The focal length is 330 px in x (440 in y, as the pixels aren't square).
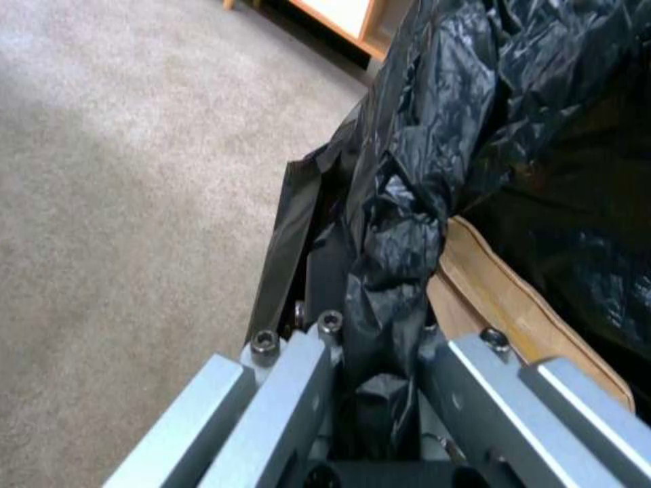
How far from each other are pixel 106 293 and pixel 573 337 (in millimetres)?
540

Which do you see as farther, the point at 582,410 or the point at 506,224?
the point at 506,224

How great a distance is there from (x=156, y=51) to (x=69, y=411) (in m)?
0.785

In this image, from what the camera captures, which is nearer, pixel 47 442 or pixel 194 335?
pixel 47 442

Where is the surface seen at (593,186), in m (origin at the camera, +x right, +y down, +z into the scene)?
(0.145, -0.023, 0.178)

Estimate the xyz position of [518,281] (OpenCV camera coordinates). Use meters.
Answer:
(0.109, 0.017, 0.187)

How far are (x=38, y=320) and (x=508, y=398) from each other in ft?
1.774

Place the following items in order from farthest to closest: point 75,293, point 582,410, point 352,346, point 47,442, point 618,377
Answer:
1. point 75,293
2. point 47,442
3. point 618,377
4. point 352,346
5. point 582,410

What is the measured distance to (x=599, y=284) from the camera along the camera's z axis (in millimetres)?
183

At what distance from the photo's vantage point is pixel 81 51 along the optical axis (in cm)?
77.9

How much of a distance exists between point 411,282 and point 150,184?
64.9cm

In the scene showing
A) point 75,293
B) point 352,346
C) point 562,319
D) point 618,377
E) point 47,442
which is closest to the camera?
point 352,346

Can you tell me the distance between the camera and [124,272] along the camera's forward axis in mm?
503

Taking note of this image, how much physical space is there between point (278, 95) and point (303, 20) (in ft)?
2.176

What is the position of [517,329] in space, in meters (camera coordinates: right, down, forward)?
(0.106, 0.036, 0.182)

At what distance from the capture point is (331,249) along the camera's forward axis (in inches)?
4.58

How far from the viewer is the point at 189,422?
65 mm

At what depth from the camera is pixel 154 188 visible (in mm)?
624

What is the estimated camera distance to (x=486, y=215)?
0.209 meters

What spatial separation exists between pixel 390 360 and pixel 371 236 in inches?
0.99

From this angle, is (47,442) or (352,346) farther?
(47,442)

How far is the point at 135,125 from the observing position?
706mm

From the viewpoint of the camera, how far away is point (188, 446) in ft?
0.198
